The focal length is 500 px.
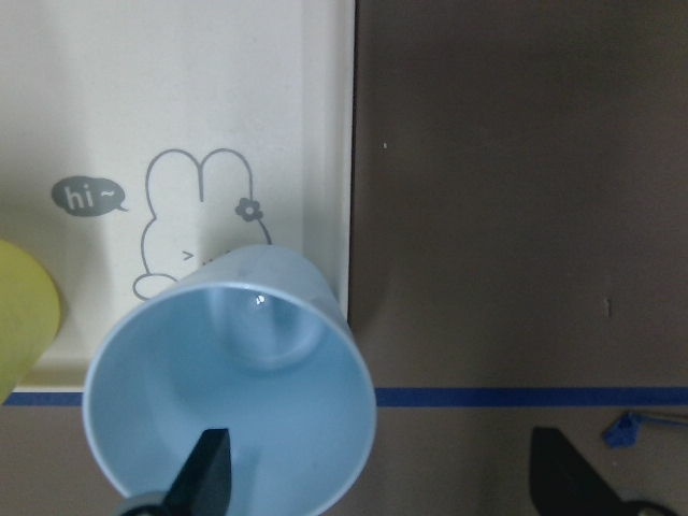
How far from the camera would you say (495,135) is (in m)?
0.200

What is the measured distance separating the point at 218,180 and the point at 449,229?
9.7 centimetres

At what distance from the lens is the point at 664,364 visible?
0.231 meters

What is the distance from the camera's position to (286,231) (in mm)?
205

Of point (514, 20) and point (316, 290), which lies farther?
point (514, 20)

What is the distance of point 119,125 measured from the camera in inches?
7.51

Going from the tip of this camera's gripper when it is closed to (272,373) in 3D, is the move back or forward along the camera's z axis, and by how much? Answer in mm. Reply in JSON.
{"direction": "forward", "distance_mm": 48}

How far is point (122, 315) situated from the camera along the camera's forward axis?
0.211 meters

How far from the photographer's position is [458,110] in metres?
0.196

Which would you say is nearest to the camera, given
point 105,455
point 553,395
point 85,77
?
point 105,455

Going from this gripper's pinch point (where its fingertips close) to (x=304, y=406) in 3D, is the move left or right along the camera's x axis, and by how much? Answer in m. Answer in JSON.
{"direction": "left", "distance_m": 0.027}

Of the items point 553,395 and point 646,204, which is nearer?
point 646,204

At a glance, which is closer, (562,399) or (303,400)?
(303,400)

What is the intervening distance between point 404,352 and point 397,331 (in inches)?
0.42

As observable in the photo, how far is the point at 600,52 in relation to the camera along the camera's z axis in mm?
193

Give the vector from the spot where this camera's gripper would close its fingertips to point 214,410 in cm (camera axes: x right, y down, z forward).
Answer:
(-6.1, -0.3, 2.1)

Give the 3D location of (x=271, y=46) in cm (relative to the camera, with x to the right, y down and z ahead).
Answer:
(-2.8, -7.9, 18.5)

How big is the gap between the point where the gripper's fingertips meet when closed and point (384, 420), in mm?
74

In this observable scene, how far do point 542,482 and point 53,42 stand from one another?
219 millimetres

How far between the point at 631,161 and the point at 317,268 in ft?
0.448

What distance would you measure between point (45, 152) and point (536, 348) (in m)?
0.221

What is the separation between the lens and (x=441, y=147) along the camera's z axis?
0.656 ft

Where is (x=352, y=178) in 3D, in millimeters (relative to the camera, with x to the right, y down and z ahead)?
(2, -33, 202)

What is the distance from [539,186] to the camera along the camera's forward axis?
0.206 meters

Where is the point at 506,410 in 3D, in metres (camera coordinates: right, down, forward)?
(0.075, 0.070, 0.234)

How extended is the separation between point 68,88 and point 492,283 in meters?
0.186

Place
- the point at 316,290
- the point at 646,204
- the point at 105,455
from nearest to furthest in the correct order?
the point at 105,455 < the point at 316,290 < the point at 646,204
